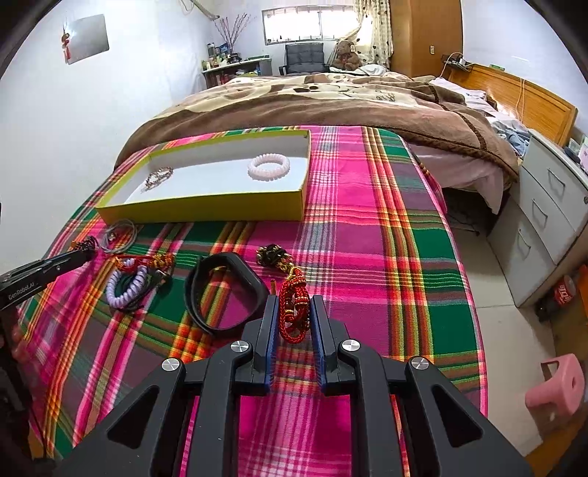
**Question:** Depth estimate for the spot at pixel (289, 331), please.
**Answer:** The spot at pixel (289, 331) sits about 4.7 in away.

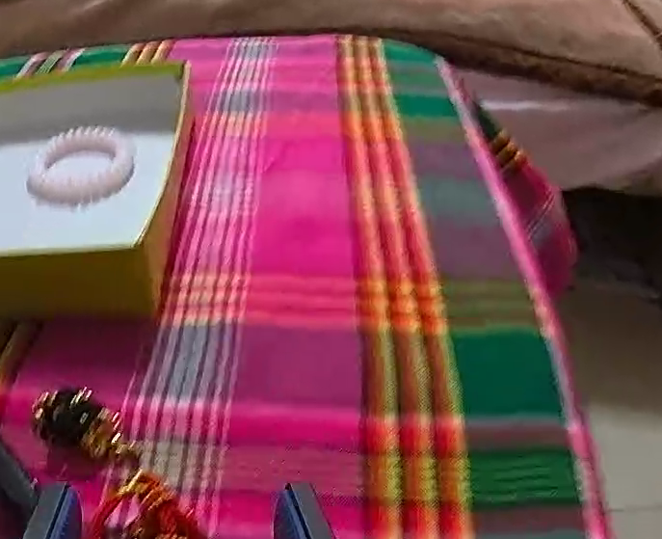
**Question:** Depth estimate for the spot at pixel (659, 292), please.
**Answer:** The spot at pixel (659, 292) sits about 38.8 in away.

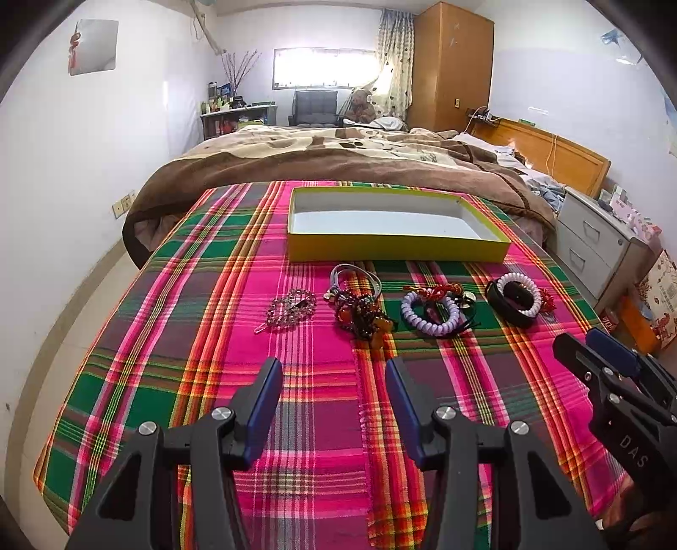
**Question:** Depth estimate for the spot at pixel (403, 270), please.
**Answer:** The spot at pixel (403, 270) sits about 10.6 in away.

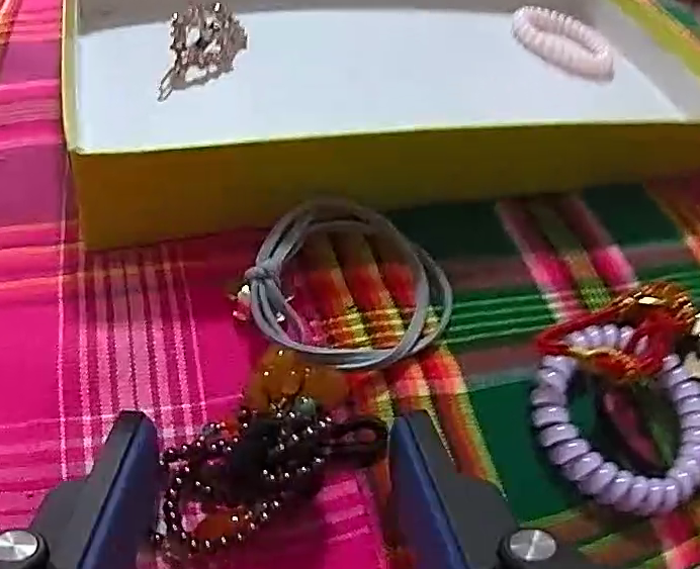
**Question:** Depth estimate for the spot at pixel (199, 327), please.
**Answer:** The spot at pixel (199, 327) sits about 5.9 in away.

